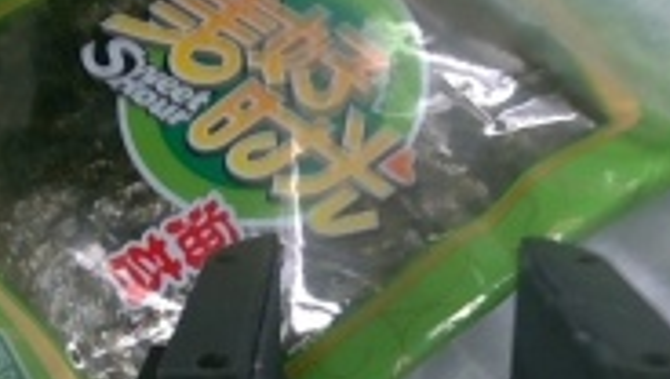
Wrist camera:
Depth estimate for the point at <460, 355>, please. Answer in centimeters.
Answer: Estimated at 10.2 centimeters.
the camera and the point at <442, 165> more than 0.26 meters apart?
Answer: No.
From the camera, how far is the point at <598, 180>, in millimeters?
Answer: Estimated at 104 millimeters.
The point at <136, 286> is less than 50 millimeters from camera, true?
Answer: No.
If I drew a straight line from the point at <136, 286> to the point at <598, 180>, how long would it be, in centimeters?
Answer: ~6.1 centimeters
